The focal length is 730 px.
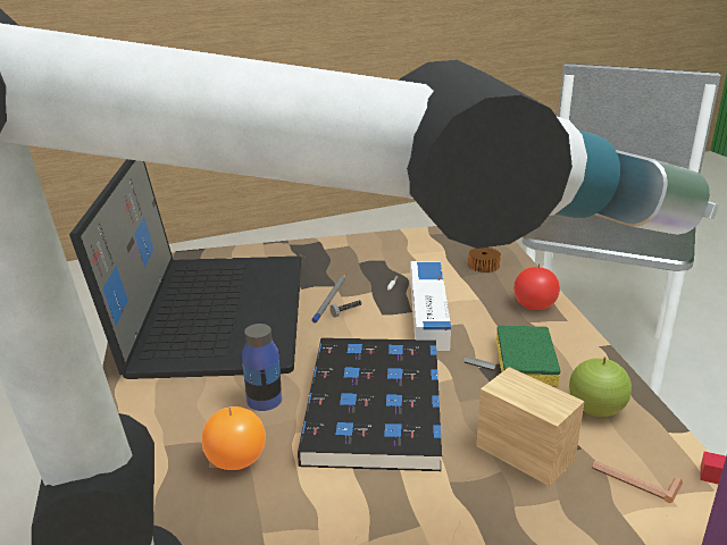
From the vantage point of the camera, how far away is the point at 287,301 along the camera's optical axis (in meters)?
1.07

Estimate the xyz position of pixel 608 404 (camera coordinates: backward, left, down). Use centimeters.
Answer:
(-81.0, -27.1, 14.6)

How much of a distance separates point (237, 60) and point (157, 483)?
505mm

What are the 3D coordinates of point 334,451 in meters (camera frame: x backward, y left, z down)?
(-0.765, 0.030, 0.187)

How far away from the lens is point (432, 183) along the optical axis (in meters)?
0.38

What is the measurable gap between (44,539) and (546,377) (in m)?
0.58

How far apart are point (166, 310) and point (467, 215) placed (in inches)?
29.03

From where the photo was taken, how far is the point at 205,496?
0.74 m

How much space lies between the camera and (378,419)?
810mm

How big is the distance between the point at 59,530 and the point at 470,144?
0.40 meters

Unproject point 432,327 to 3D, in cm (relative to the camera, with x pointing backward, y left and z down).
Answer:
(-95.0, -8.9, 7.2)

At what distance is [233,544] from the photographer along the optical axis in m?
0.68

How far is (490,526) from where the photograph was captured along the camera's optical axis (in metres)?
0.70

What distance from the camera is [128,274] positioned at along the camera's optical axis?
97.5 cm

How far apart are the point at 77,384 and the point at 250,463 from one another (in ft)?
0.98

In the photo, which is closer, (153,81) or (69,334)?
(153,81)

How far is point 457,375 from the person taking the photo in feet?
3.01

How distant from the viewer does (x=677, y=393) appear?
6.978 feet

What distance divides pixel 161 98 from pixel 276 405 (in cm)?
53.8
